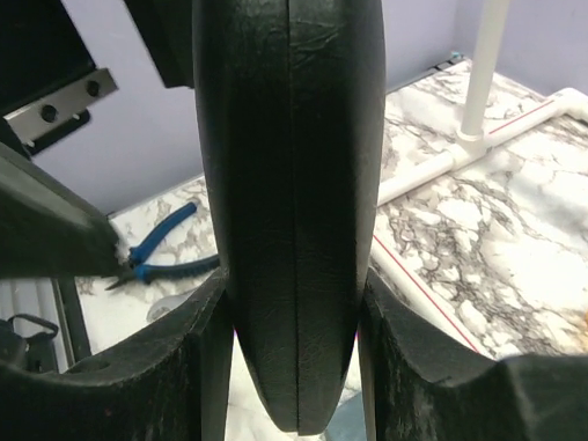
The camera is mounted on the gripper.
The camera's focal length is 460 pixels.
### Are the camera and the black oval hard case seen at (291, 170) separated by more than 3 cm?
yep

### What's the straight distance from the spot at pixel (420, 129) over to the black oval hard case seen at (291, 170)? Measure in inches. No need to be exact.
25 in

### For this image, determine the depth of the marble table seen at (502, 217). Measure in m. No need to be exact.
0.54 m

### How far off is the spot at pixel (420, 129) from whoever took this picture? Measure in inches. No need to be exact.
26 in

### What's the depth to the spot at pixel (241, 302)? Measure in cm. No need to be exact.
10 cm

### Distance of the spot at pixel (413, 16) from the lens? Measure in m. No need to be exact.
0.74 m

